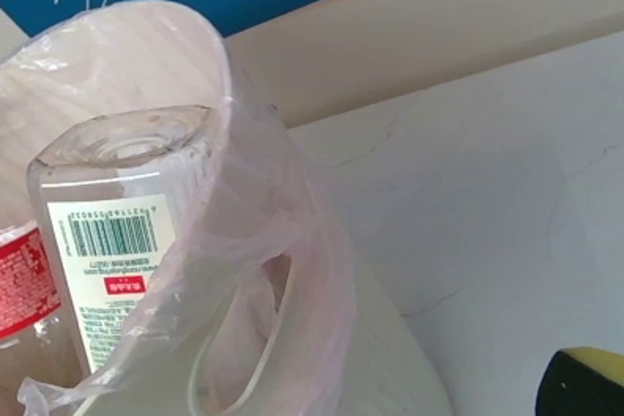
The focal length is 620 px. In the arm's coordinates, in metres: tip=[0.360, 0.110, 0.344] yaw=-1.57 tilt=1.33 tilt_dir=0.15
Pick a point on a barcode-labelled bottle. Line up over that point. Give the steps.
Barcode-labelled bottle: at (115, 185)
Spot straight below the gripper: below the image
Error right in the image ≈ -0.049 m
Error up in the image ≈ 0.077 m
Image right, in the arm's axes = (cos(yaw), sin(yaw)) = (cos(-1.57), sin(-1.57)) = (0.001, -1.000)
Image up, in the arm's axes = (-sin(yaw), cos(yaw)) = (1.000, 0.001)
Move = error right × image right + error up × image up = -0.049 × (0.001, -1.000) + 0.077 × (1.000, 0.001) = (0.077, 0.049) m
New position = tip + move = (0.360, 0.110) + (0.077, 0.049) = (0.437, 0.159) m
Length of the move = √(0.077² + 0.049²) = 0.091 m
Lined up before moving (within 0.02 m)? 0.091 ≥ 0.02, so no
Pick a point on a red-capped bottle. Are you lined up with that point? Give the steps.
Red-capped bottle: at (18, 306)
Spot straight below the gripper: below the image
Error right in the image ≈ -0.200 m
Error up in the image ≈ 0.137 m
Image right, in the arm's axes = (cos(yaw), sin(yaw)) = (cos(-1.57), sin(-1.57)) = (0.001, -1.000)
Image up, in the arm's axes = (-sin(yaw), cos(yaw)) = (1.000, 0.001)
Move = error right × image right + error up × image up = -0.200 × (0.001, -1.000) + 0.137 × (1.000, 0.001) = (0.137, 0.200) m
New position = tip + move = (0.360, 0.110) + (0.137, 0.200) = (0.497, 0.310) m
Length of the move = √(0.137² + 0.200²) = 0.242 m
Lined up (within 0.02 m)? 0.242 ≥ 0.02, so no
